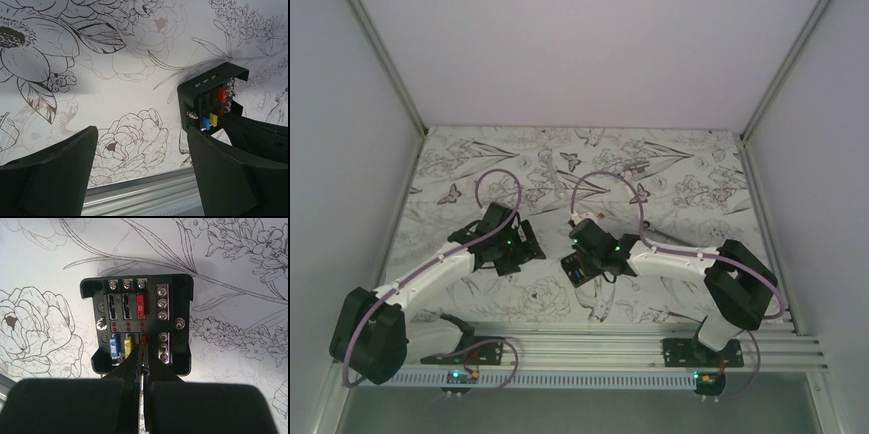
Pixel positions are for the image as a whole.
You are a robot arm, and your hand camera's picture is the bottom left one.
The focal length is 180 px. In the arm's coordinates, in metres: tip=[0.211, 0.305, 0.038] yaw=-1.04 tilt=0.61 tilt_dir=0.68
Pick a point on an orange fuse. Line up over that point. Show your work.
Orange fuse: at (144, 338)
Going straight down, the gripper lands at: (143, 335)
Gap right in the image ≈ 0.004 m
Gap up in the image ≈ 0.007 m
Image right, in the arm's axes = (cos(yaw), sin(yaw)) = (cos(-1.04), sin(-1.04)) = (0.506, -0.862)
Image up, in the arm's axes = (-sin(yaw), cos(yaw)) = (0.862, 0.506)
Move = gap right × image right + gap up × image up = 0.004 × (0.506, -0.862) + 0.007 × (0.862, 0.506) = (0.008, 0.000) m
New position = tip + move = (0.211, 0.305) + (0.008, 0.000) = (0.219, 0.305) m
Length of the move = √(0.008² + 0.000²) = 0.008 m
Lined up to begin with (within 0.02 m)? 0.008 < 0.02, so yes
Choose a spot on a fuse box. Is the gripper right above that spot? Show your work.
Fuse box: at (137, 326)
Going straight down, the gripper lands at: (143, 335)
Gap right in the image ≈ -0.002 m
Gap up in the image ≈ 0.017 m
Image right, in the arm's axes = (cos(yaw), sin(yaw)) = (cos(-1.04), sin(-1.04)) = (0.506, -0.862)
Image up, in the arm's axes = (-sin(yaw), cos(yaw)) = (0.862, 0.506)
Move = gap right × image right + gap up × image up = -0.002 × (0.506, -0.862) + 0.017 × (0.862, 0.506) = (0.014, 0.010) m
New position = tip + move = (0.211, 0.305) + (0.014, 0.010) = (0.225, 0.315) m
Length of the move = √(0.014² + 0.010²) = 0.017 m
Lined up (within 0.02 m)? 0.017 < 0.02, so yes
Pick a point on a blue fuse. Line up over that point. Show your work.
Blue fuse: at (115, 346)
Going straight down, the gripper lands at: (143, 335)
Gap right in the image ≈ -0.021 m
Gap up in the image ≈ 0.000 m
Image right, in the arm's axes = (cos(yaw), sin(yaw)) = (cos(-1.04), sin(-1.04)) = (0.506, -0.862)
Image up, in the arm's axes = (-sin(yaw), cos(yaw)) = (0.862, 0.506)
Move = gap right × image right + gap up × image up = -0.021 × (0.506, -0.862) + 0.000 × (0.862, 0.506) = (-0.011, 0.018) m
New position = tip + move = (0.211, 0.305) + (-0.011, 0.018) = (0.200, 0.323) m
Length of the move = √((-0.011)² + 0.018²) = 0.021 m
Lined up to begin with (within 0.02 m)? 0.021 ≥ 0.02, so no
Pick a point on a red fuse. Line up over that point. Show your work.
Red fuse: at (141, 305)
Going straight down, the gripper lands at: (143, 335)
Gap right in the image ≈ 0.003 m
Gap up in the image ≈ 0.035 m
Image right, in the arm's axes = (cos(yaw), sin(yaw)) = (cos(-1.04), sin(-1.04)) = (0.506, -0.862)
Image up, in the arm's axes = (-sin(yaw), cos(yaw)) = (0.862, 0.506)
Move = gap right × image right + gap up × image up = 0.003 × (0.506, -0.862) + 0.035 × (0.862, 0.506) = (0.032, 0.015) m
New position = tip + move = (0.211, 0.305) + (0.032, 0.015) = (0.243, 0.320) m
Length of the move = √(0.032² + 0.015²) = 0.035 m
Lined up to begin with (within 0.02 m)? 0.035 ≥ 0.02, so no
